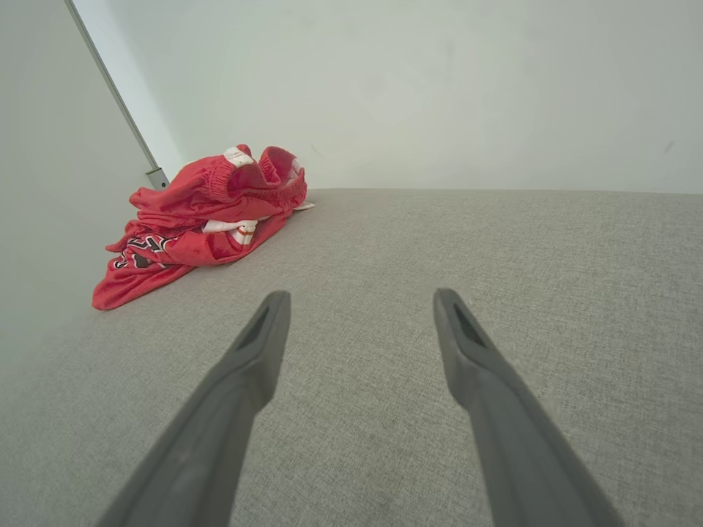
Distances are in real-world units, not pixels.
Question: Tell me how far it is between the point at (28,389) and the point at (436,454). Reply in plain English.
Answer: The 3D distance between the point at (28,389) and the point at (436,454) comes to 402mm.

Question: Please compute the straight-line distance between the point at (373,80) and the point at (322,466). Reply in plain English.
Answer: The point at (373,80) and the point at (322,466) sit about 606mm from each other.

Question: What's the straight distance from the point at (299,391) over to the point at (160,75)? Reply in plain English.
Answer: In the real scene, the point at (299,391) and the point at (160,75) are separated by 1044mm, point to point.

